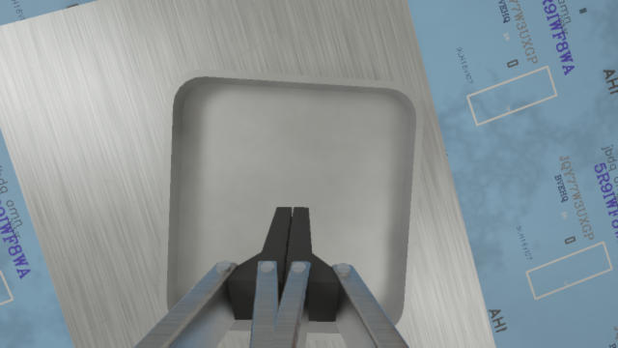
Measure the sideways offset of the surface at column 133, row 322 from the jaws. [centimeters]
Roughly 14.0cm to the left for the surface at column 133, row 322.
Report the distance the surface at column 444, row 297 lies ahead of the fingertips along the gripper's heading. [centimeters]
Looks like 5.8cm.
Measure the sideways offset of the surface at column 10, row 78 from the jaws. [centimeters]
Should be 23.3cm to the left.
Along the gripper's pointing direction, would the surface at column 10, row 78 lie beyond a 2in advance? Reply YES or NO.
YES
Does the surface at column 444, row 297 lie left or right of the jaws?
Easy: right.
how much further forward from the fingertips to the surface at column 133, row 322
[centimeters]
I'd say 3.6cm.
